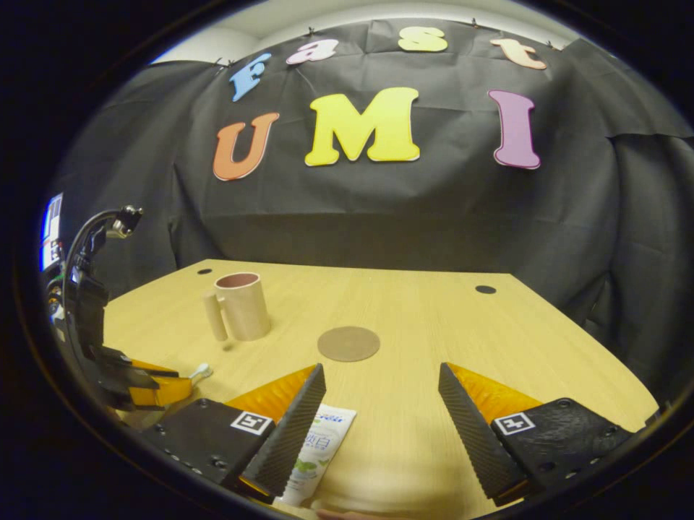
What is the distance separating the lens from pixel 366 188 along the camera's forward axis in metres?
0.61

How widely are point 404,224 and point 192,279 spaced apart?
68.4cm

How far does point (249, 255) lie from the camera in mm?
795

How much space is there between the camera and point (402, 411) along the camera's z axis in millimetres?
183

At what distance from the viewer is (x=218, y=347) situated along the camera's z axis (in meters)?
0.30

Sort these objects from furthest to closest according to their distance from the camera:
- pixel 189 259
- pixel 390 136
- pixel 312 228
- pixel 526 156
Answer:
pixel 189 259, pixel 312 228, pixel 390 136, pixel 526 156

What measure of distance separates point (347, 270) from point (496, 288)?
15.81 inches

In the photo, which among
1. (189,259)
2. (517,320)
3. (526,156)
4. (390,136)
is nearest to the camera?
(517,320)

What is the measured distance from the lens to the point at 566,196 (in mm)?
400

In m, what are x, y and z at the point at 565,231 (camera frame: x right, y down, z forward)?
(0.606, -0.101, 0.426)

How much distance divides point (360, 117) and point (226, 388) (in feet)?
2.59

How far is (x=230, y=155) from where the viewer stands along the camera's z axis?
0.77m

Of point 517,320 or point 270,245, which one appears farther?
point 270,245

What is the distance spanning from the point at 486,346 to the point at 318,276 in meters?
0.45

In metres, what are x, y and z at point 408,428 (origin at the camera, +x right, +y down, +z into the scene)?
(0.050, 0.183, 0.158)

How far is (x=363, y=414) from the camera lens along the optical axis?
185mm

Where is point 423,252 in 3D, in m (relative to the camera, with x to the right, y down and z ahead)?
(0.209, -0.025, 0.612)

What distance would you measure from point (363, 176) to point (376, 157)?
73mm

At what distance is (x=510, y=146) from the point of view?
1.397 feet

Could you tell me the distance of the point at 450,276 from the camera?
1.836ft

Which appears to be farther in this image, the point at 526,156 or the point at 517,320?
the point at 526,156

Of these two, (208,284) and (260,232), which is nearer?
(208,284)

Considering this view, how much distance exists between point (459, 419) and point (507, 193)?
0.61 metres
